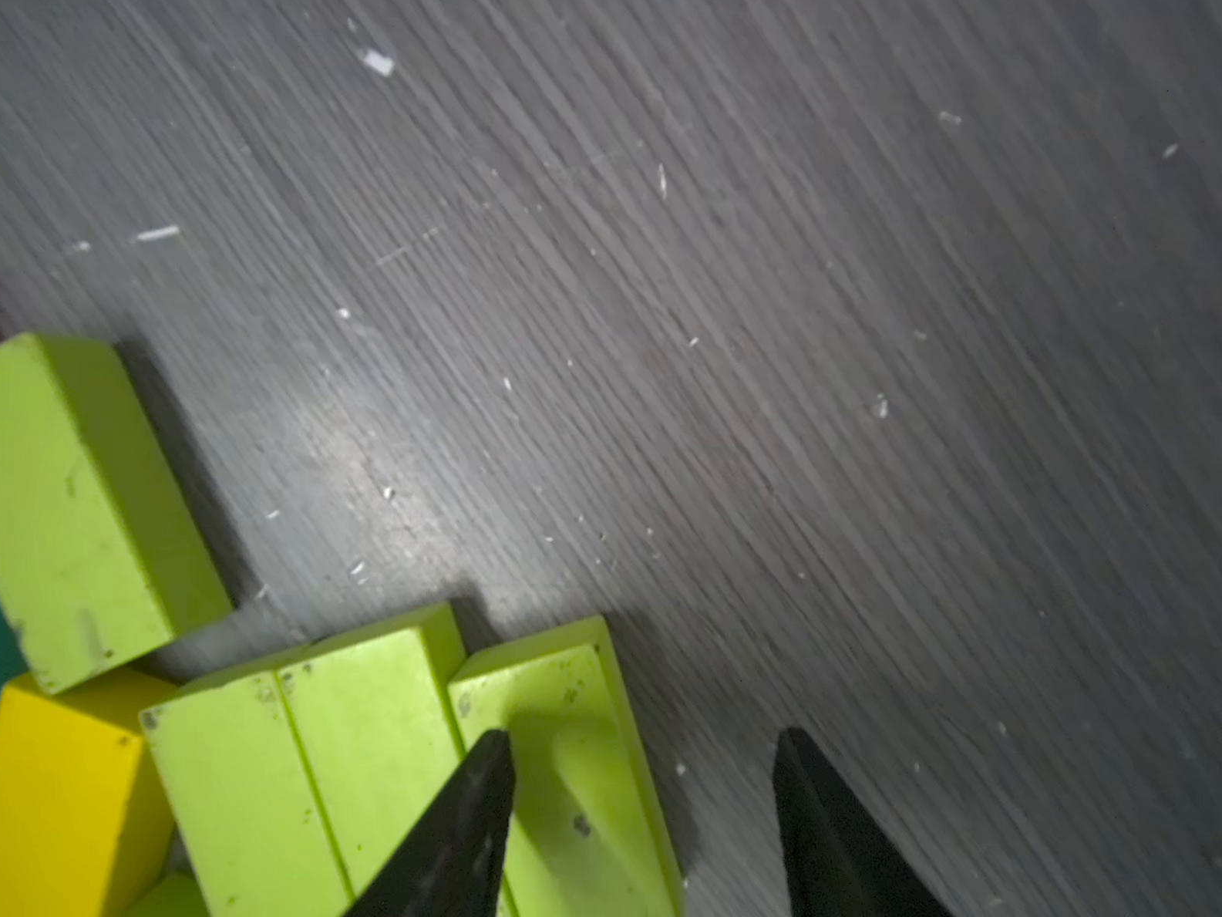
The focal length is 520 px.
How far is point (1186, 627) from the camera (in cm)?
10.0
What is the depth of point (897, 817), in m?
0.11
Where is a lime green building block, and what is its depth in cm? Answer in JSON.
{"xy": [225, 745], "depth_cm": 9.6}
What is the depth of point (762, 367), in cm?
10.1
